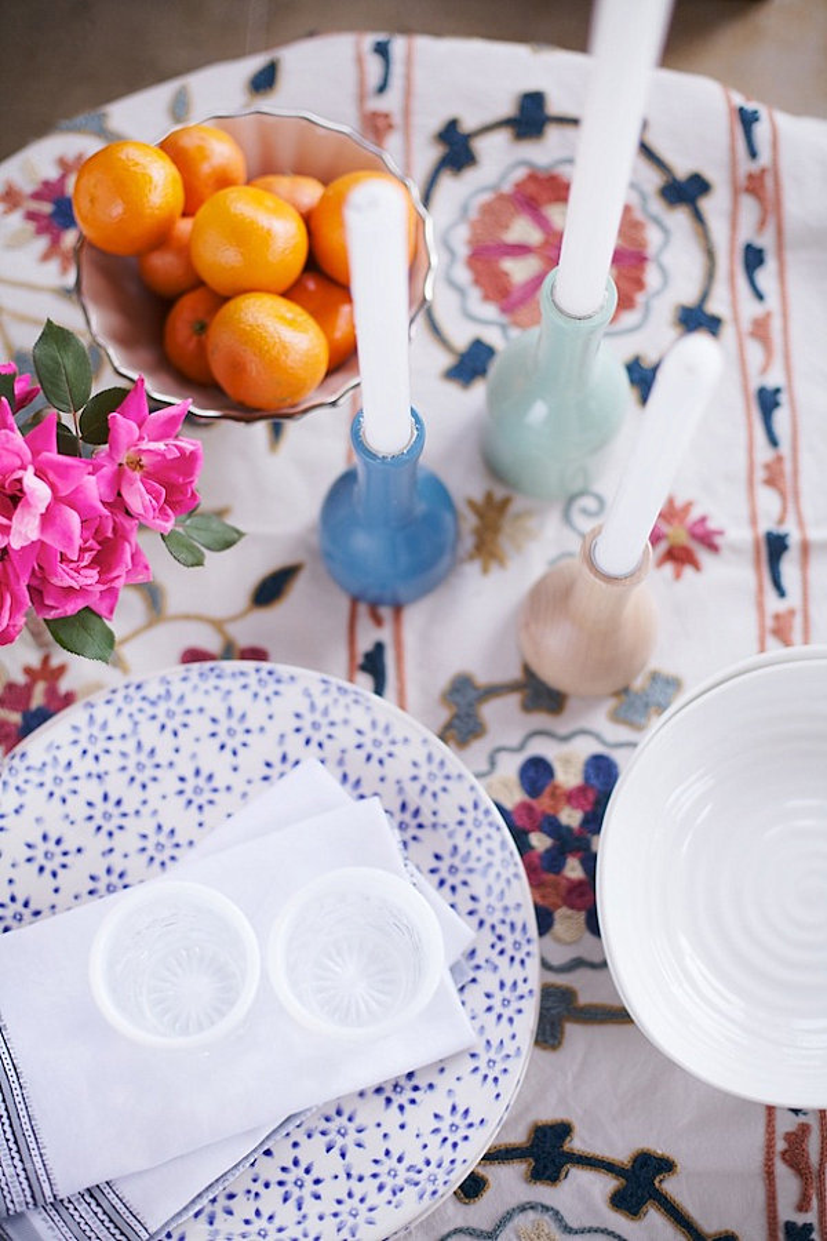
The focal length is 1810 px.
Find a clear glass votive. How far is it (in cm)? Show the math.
Pixel: (174, 964)
Edges: (93, 942), (257, 987)
Size in pixels = sqrt((257 - 93)**2 + (987 - 942)**2) = 170 px
Real size ~ 8.1 cm
Distance = focal length * real size / size in pixels = 1810 * 8.1 / 170 = 86.2 cm
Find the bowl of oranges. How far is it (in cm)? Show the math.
Pixel: (232, 259)
Edges: (77, 281), (430, 235)
Size in pixels = sqrt((430 - 77)**2 + (281 - 235)**2) = 356 px
Real size ~ 18.5 cm
Distance = focal length * real size / size in pixels = 1810 * 18.5 / 356 = 94.1 cm
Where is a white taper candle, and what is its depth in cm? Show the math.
Pixel: (381, 309)
Edges: (372, 179), (389, 455)
Size in pixels = sqrt((389 - 372)**2 + (455 - 179)**2) = 277 px
Real size ~ 11.5 cm
Distance = focal length * real size / size in pixels = 1810 * 11.5 / 277 = 75.1 cm
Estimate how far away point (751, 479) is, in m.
1.030
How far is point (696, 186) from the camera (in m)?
1.065
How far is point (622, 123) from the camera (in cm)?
74.5
